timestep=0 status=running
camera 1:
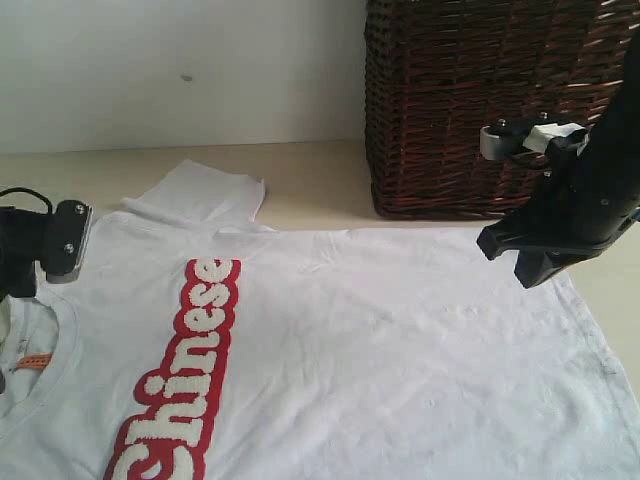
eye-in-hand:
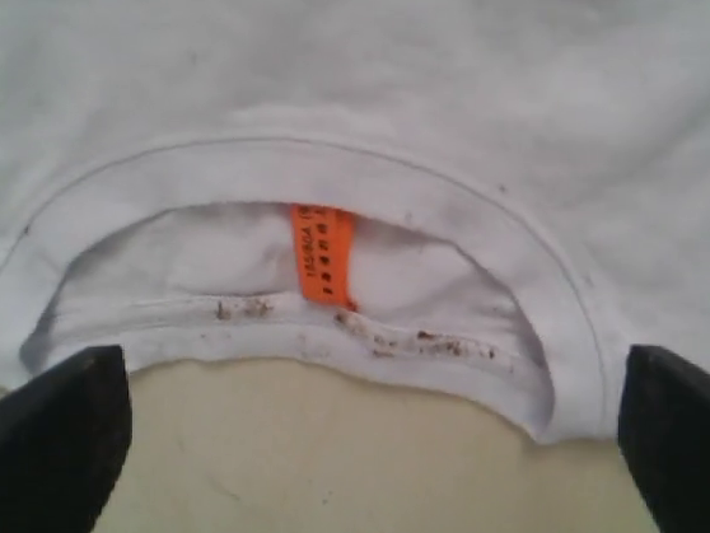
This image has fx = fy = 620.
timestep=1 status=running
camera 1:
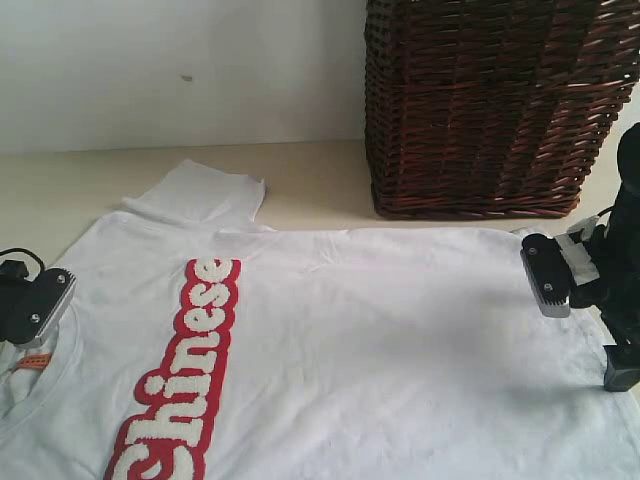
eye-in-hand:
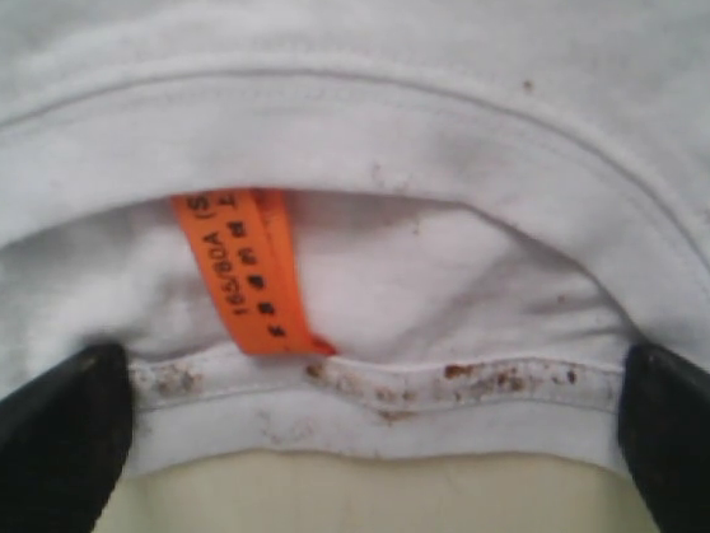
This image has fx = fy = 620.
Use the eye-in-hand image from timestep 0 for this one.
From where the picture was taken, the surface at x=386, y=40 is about 16.4 cm away.
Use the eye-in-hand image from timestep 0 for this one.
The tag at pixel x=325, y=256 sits 18.7 cm from the camera.
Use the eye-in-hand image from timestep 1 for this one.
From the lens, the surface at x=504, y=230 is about 10.5 cm away.
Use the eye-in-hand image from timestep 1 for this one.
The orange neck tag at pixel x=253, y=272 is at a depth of 10.6 cm.
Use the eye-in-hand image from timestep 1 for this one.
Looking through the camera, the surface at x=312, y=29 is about 9.4 cm away.
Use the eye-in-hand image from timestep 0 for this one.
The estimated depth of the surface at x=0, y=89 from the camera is 19.0 cm.
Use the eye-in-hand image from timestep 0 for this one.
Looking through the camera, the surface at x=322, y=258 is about 18.8 cm away.
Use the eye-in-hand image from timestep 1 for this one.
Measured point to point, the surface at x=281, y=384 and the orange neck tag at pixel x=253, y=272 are 2.7 cm apart.
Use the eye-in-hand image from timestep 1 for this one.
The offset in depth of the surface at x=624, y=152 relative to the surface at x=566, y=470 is -2.9 cm.
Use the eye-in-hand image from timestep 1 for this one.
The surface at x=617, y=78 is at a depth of 9.6 cm.
